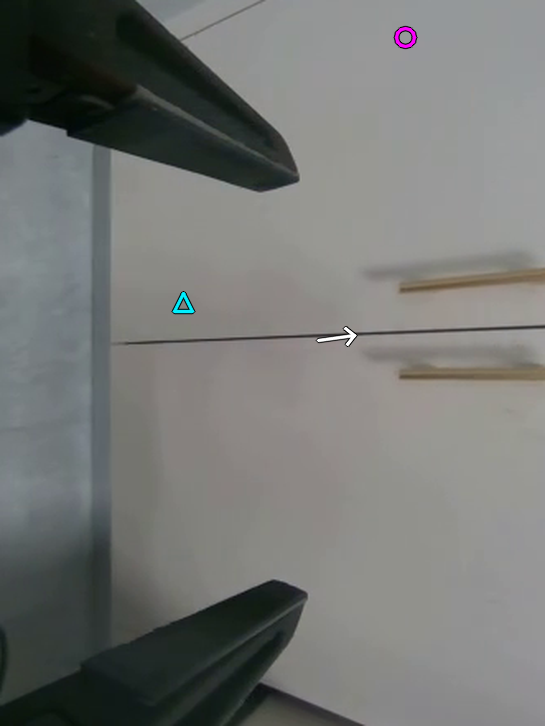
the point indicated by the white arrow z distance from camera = 531 millimetres
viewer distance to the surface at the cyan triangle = 664 millimetres
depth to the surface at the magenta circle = 496 millimetres
